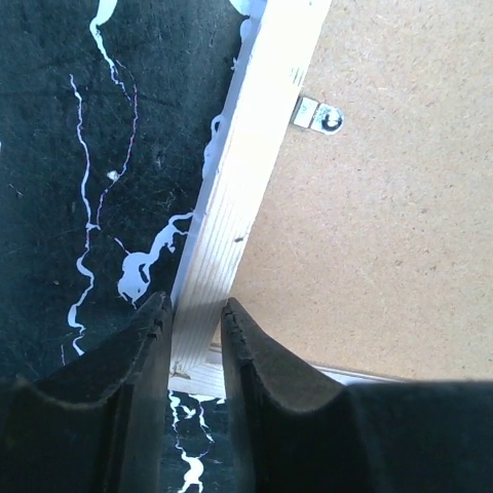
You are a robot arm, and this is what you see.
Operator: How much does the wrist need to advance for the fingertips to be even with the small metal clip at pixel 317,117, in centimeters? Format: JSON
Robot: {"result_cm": 3.6}
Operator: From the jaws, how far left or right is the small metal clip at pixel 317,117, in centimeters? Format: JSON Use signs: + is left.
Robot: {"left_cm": -3.7}
